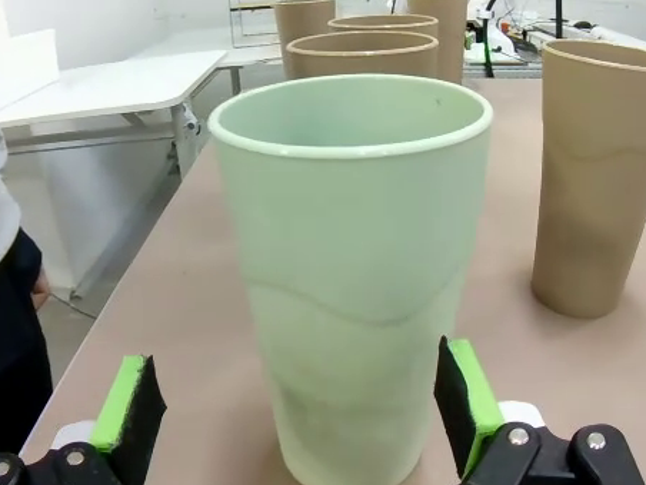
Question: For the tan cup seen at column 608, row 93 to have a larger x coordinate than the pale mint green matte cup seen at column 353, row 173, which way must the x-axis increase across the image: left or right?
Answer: right

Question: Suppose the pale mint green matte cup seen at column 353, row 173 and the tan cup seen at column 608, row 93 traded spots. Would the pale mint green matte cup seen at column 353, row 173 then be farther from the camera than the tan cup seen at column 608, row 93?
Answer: yes

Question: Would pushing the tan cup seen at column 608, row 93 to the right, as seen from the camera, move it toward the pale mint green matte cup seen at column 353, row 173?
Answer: no

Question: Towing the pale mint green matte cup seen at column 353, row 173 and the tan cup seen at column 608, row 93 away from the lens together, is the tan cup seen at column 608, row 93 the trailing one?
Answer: no

